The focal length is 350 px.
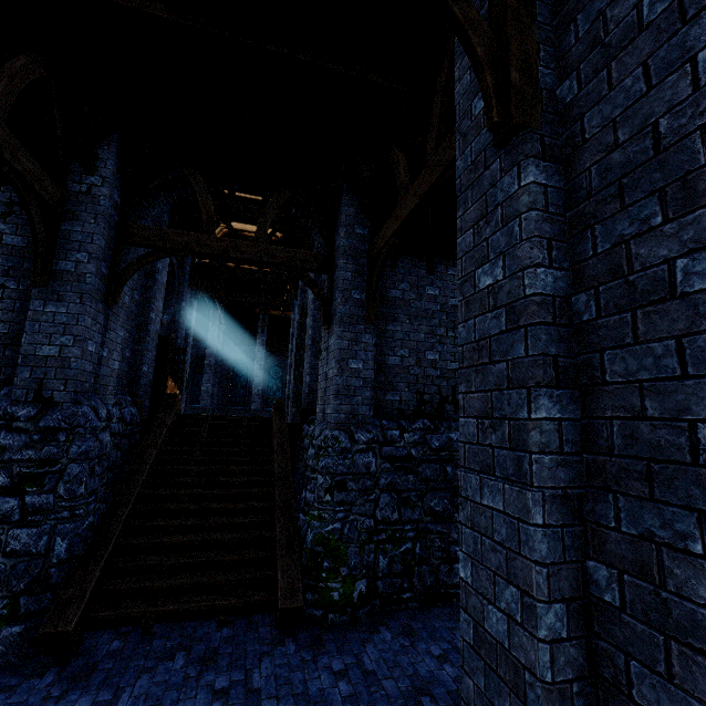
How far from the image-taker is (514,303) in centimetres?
227

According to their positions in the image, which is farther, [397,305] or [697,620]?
[397,305]

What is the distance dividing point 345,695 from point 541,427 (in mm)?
4584

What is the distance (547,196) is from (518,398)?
1.32 m

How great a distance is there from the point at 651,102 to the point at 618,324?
1154mm

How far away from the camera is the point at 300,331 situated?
46.1ft

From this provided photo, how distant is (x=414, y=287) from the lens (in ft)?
27.1

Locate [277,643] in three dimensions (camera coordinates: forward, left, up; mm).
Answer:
(5265, 1127, -4320)

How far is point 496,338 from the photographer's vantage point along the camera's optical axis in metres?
2.41

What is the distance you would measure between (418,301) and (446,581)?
5.72 meters

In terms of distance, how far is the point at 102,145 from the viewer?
6.58 meters

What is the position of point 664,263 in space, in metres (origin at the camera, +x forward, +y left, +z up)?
(1.71, -1.50, 0.43)

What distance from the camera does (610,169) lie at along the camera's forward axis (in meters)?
2.02

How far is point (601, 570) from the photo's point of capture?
1.87 meters

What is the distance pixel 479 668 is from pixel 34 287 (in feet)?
25.6

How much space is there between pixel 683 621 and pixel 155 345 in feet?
38.2

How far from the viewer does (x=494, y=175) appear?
2594mm

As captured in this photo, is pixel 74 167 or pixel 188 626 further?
pixel 74 167

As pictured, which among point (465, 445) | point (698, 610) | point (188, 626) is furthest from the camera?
point (188, 626)

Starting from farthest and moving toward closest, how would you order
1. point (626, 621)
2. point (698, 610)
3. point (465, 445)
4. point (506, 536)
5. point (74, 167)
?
1. point (74, 167)
2. point (465, 445)
3. point (506, 536)
4. point (626, 621)
5. point (698, 610)

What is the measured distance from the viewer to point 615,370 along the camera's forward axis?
6.21ft

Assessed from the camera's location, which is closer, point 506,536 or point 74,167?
point 506,536

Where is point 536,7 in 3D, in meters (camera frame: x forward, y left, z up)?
(2.54, -1.31, 2.48)
